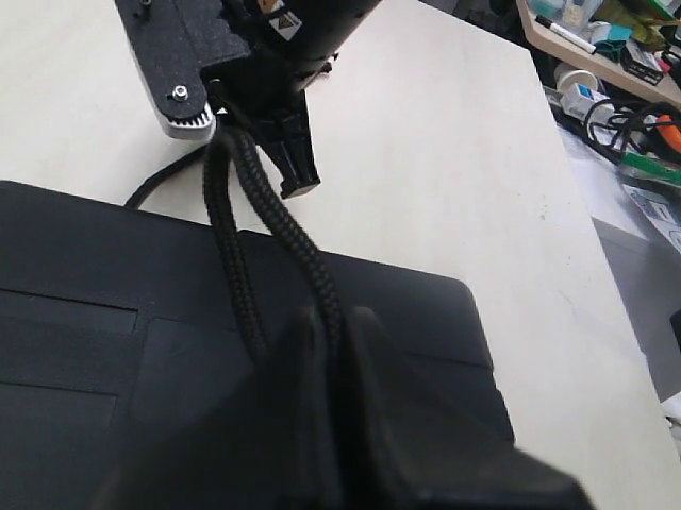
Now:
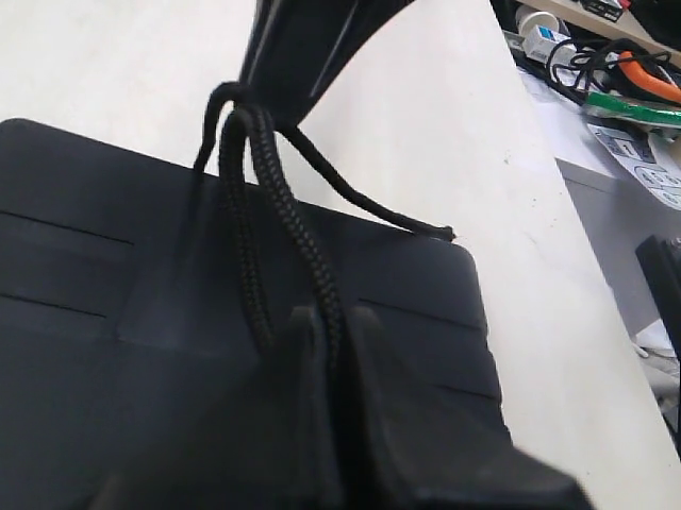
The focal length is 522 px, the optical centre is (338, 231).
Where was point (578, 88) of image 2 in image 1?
[614, 148]
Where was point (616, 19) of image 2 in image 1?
[656, 82]
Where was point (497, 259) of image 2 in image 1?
[530, 316]
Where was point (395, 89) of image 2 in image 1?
[435, 138]
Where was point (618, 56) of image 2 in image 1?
[657, 119]
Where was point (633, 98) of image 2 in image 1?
[671, 162]
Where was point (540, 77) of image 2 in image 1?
[576, 133]
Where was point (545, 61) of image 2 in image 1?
[582, 118]
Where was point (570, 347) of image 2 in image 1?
[601, 414]
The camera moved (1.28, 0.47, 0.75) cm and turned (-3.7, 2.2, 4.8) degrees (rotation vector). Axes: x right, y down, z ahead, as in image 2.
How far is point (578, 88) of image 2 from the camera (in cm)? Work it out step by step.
In image 1: (614, 148)
Lens distortion: small
Without the rotation = (614, 148) rotated by (3.7, -2.2, -4.8) degrees = (583, 93)
Shift in x = 583 - 578 = 5 px, too small to triangulate
Depth ≈ 104.8 cm
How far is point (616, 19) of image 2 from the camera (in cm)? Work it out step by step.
In image 1: (656, 82)
Lens distortion: small
Without the rotation = (656, 82) rotated by (3.7, -2.2, -4.8) degrees = (621, 23)
Shift in x = 621 - 616 = 5 px, too small to triangulate
Depth ≈ 115.7 cm
